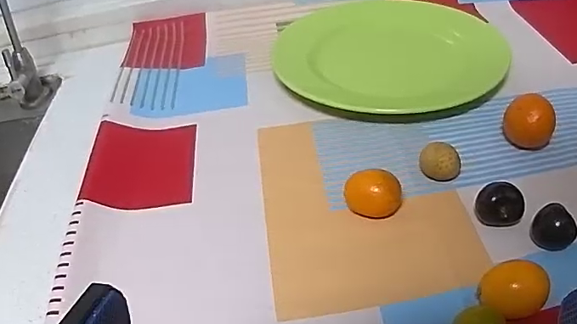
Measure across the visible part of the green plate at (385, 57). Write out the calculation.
Actual size ≈ 21.5 cm
Opposite edges: (273, 49), (509, 65)
Size in pixels = √((509 - 273)² + (65 - 49)²) = 237 px
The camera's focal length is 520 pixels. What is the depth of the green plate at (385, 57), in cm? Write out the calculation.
Depth = focal length × actual size / size in pixels = 520 × 21.5 / 237 = 47.2 cm
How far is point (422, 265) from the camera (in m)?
0.30
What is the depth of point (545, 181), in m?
0.35
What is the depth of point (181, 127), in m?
0.42
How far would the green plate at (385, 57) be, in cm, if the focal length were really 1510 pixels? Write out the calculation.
Depth = focal length × actual size / size in pixels = 1510 × 21.5 / 237 = 137.0 cm
